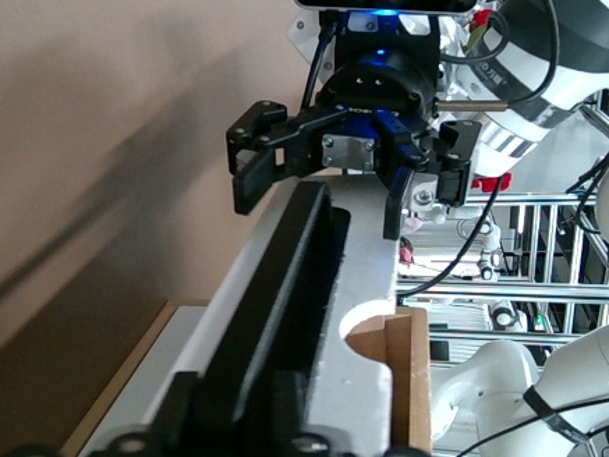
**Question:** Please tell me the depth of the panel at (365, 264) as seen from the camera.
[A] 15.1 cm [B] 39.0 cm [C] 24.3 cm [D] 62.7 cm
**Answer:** C

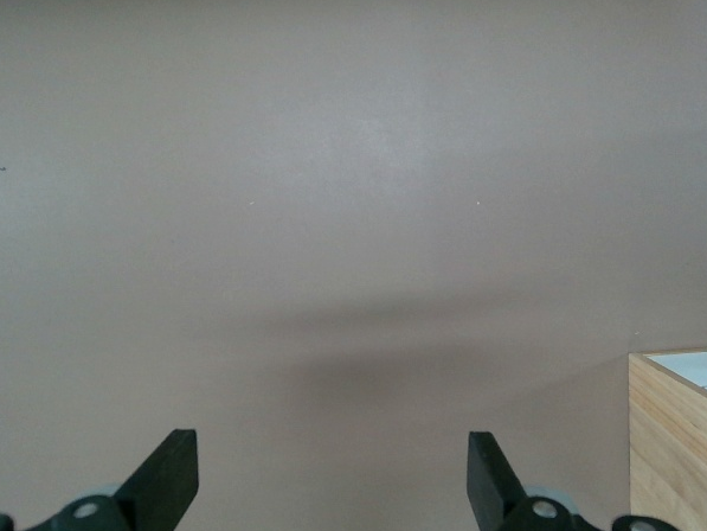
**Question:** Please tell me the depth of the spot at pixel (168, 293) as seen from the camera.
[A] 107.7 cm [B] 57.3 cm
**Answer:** B

